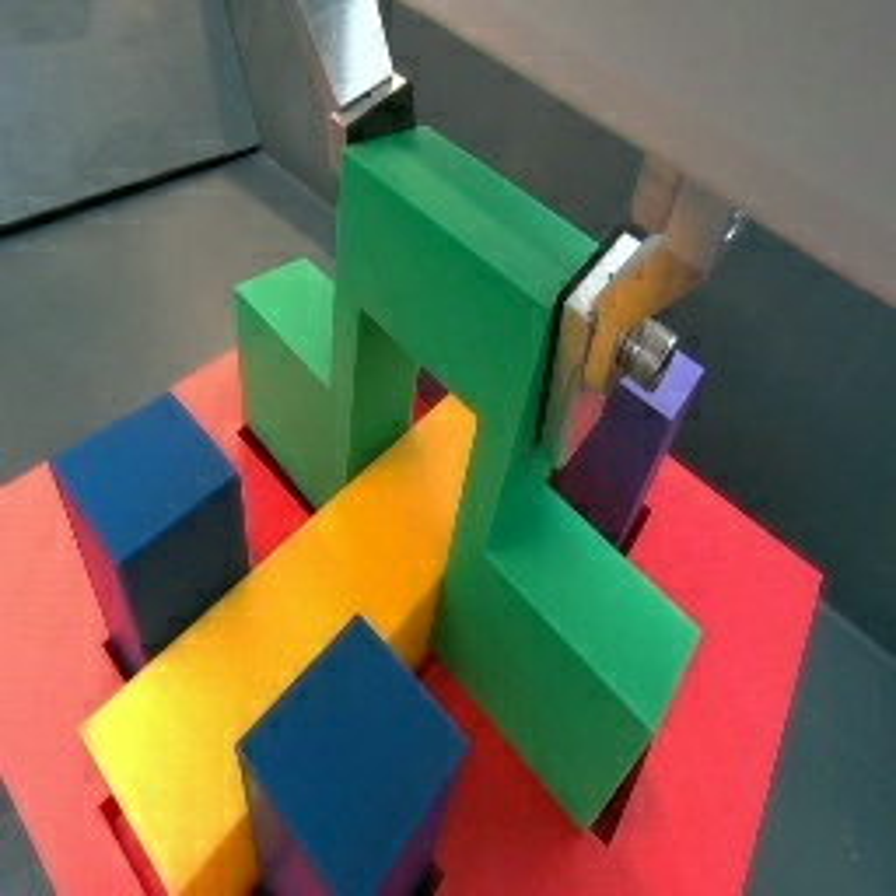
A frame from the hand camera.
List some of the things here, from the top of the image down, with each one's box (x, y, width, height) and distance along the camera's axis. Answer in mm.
- purple block: [553, 354, 151, 192], 189 mm
- red board: [0, 354, 819, 542], 154 mm
- blue block: [52, 396, 196, 276], 119 mm
- yellow block: [80, 399, 396, 497], 118 mm
- blue block: [238, 616, 228, 280], 94 mm

